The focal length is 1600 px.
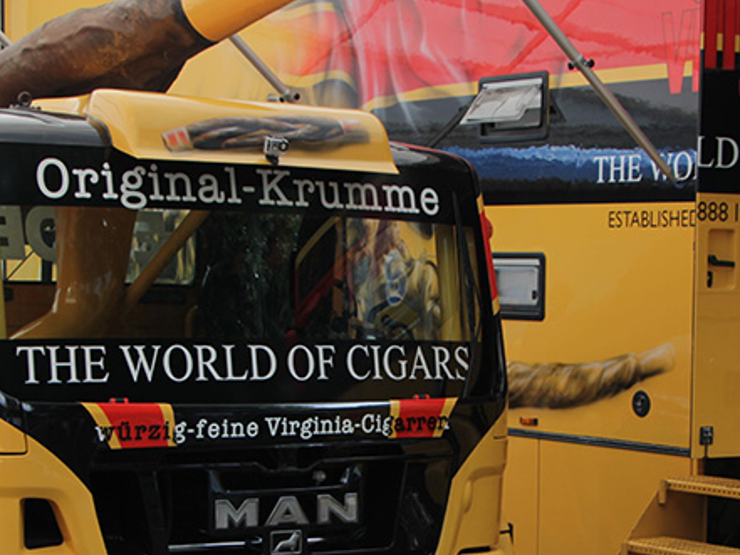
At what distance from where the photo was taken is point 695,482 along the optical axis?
21.8 feet

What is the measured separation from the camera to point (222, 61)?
371 inches

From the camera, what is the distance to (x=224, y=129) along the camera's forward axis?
17.4 feet

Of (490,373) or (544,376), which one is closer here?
(490,373)

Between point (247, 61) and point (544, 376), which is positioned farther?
point (247, 61)

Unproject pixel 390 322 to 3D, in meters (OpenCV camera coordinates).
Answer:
(0.07, 0.16, 5.58)

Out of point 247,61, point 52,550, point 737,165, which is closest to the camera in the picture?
point 52,550

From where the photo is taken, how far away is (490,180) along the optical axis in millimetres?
7874

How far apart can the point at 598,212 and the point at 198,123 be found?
2.51m

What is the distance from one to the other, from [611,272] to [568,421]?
75cm

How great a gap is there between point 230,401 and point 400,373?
66 centimetres

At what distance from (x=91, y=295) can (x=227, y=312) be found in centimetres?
46

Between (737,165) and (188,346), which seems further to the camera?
(737,165)

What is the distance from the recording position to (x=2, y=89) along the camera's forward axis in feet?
20.7

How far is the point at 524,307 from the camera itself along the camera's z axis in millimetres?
7620

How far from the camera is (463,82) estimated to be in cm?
797

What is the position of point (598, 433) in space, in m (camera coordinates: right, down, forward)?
(1.02, 0.70, 7.15)

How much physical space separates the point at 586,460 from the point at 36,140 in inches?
126

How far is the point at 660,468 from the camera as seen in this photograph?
6820 millimetres

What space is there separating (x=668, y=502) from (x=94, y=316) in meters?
2.75

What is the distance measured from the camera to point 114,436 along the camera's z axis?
4891 mm

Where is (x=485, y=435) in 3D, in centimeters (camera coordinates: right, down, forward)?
(41, 56, 563)

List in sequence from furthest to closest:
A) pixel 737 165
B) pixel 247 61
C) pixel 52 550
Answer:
pixel 247 61, pixel 737 165, pixel 52 550
